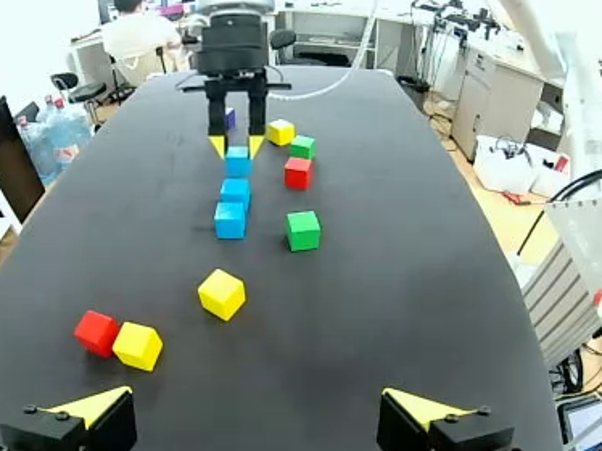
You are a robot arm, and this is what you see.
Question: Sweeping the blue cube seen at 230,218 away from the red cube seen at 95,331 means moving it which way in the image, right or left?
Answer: right

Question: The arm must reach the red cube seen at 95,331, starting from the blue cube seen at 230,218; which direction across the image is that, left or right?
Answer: left

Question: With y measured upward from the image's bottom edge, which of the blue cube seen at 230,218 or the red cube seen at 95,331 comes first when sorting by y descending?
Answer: the blue cube

